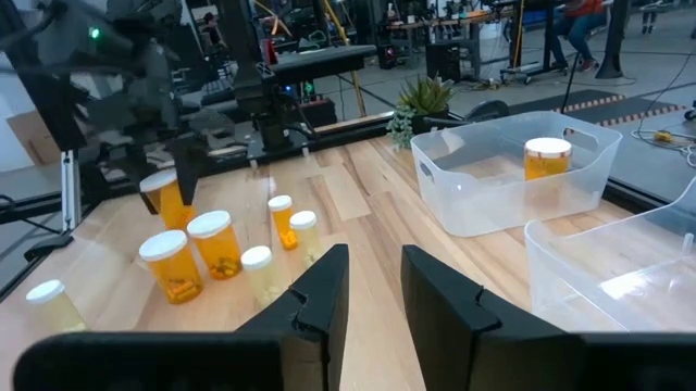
So how far away from us is pixel column 646, row 231 in this picture?
~332 millimeters
how far pixel column 680, row 240 from pixel column 555, row 34
~4468 millimeters
Say which is nearer to the lens: pixel column 446, row 323 or pixel column 555, row 34.
Pixel column 446, row 323
camera to pixel column 680, row 240 distance pls
~313 millimeters
What is the Euclidean distance between pixel column 446, row 323 and pixel column 395, row 68?
~4973 millimeters
